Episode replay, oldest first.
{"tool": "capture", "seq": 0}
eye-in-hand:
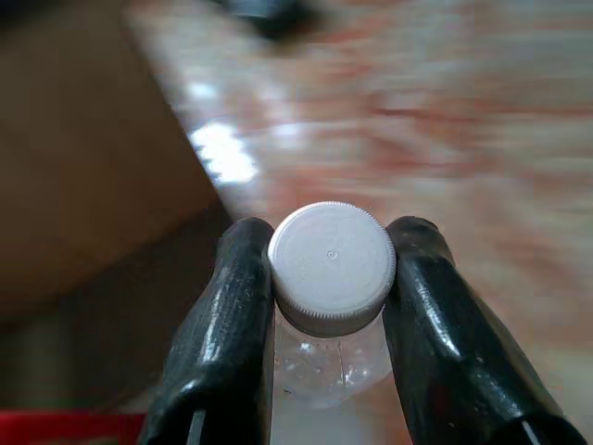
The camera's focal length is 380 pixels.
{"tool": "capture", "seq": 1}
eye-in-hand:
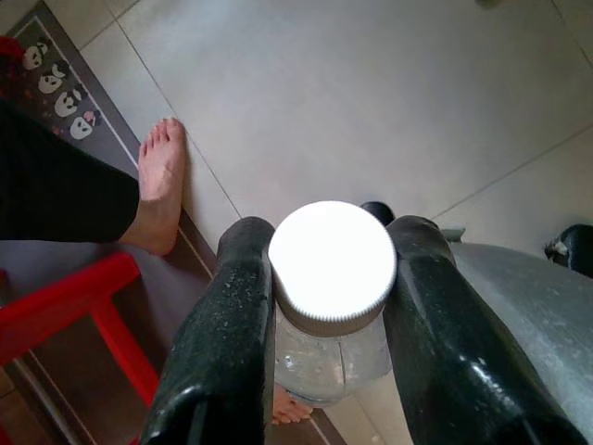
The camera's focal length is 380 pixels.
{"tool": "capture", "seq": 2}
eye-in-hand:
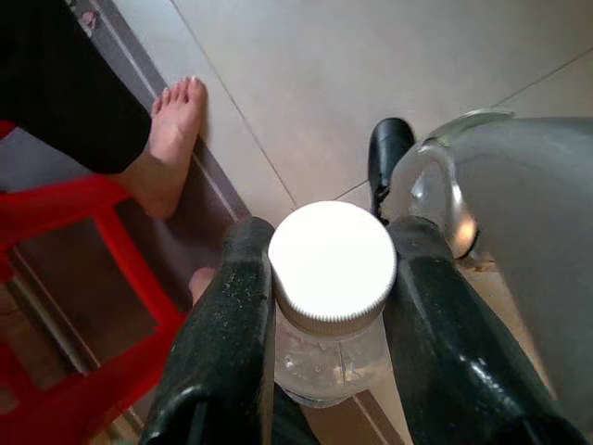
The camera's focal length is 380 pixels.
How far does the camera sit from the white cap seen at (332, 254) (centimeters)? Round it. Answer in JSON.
{"result_cm": 8}
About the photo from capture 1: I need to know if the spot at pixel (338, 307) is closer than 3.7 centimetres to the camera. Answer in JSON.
{"result": false}
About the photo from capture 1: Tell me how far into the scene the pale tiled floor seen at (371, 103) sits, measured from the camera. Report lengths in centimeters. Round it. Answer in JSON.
{"result_cm": 62}
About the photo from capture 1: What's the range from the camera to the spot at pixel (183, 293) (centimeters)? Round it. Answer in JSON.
{"result_cm": 70}
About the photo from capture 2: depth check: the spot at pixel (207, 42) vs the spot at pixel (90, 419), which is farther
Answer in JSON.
{"result": "spot at pixel (207, 42)"}
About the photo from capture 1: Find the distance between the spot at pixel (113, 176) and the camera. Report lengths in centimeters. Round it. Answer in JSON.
{"result_cm": 53}
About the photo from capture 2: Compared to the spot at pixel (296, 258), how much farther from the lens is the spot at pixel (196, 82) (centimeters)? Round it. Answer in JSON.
{"result_cm": 55}
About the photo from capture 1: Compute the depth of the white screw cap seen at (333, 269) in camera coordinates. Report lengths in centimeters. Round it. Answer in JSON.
{"result_cm": 8}
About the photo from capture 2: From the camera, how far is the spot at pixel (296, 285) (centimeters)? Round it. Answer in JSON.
{"result_cm": 8}
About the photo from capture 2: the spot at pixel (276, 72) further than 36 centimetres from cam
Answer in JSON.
{"result": true}
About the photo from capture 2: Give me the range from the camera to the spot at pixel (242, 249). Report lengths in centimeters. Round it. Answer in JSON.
{"result_cm": 8}
